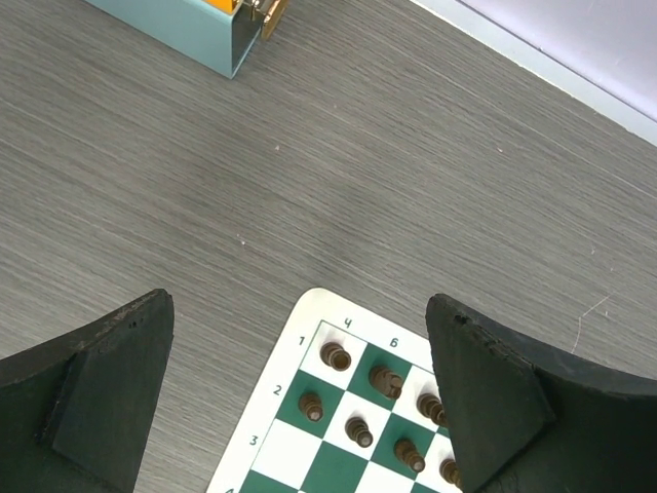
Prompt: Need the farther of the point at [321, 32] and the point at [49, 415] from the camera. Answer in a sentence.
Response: That's the point at [321, 32].

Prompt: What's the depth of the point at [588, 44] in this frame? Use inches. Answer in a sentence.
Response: It's 13.8 inches away.

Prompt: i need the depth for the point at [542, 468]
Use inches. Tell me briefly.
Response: About 3.1 inches.

